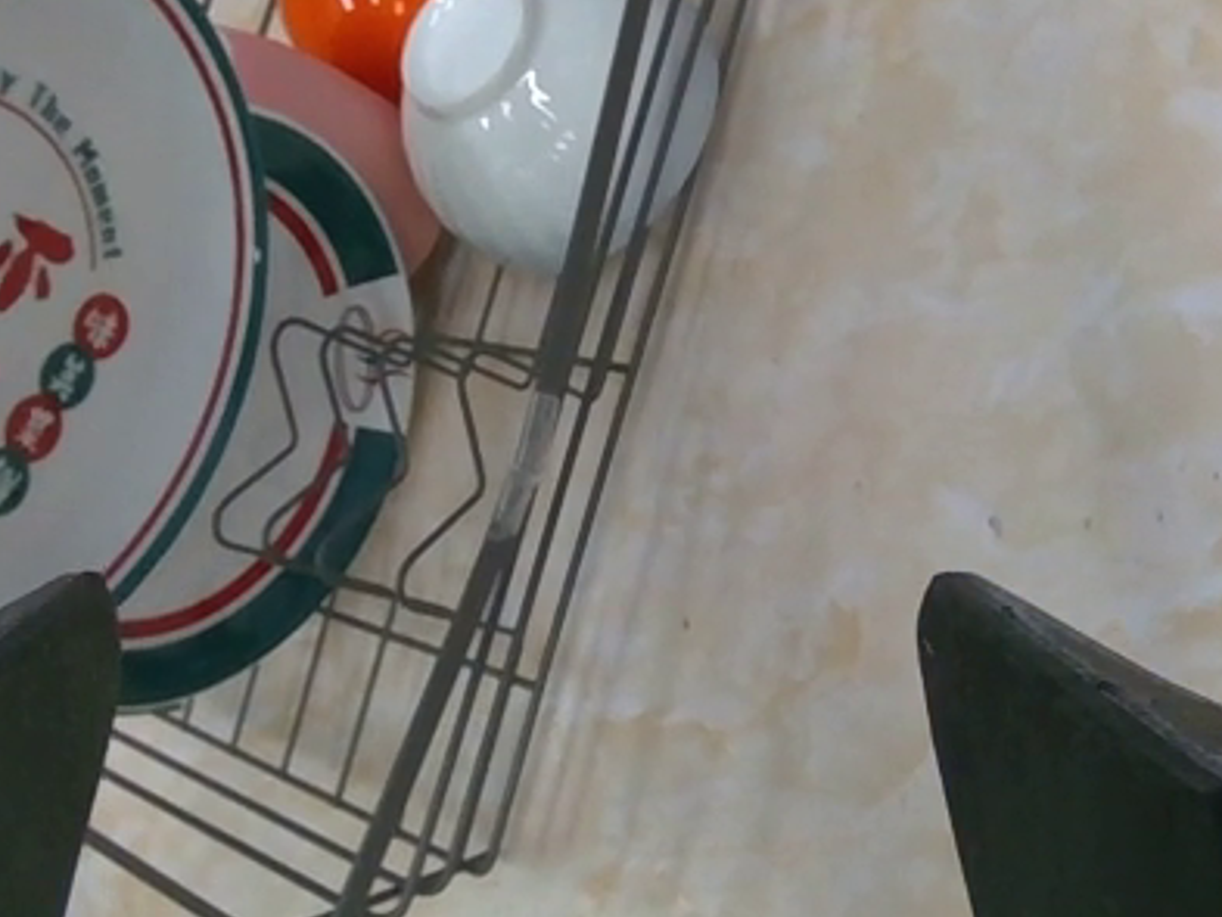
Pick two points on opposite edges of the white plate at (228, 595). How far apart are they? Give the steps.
Actual size ≈ 18.0 cm
Edge pixels: (226, 679), (359, 177)
Size in the image = √((359 − 226)² + (679 − 177)²) = 519 px
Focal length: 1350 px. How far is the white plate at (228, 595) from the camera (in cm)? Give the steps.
Distance = focal length × actual size ÷ size in the image = 1350 × 18.0 ÷ 519 = 46.8 cm
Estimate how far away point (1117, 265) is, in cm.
39.3
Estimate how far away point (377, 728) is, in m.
0.503
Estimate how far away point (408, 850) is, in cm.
47.9
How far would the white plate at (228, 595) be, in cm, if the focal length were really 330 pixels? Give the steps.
Distance = focal length × actual size ÷ size in the image = 330 × 18.0 ÷ 519 = 11.4 cm
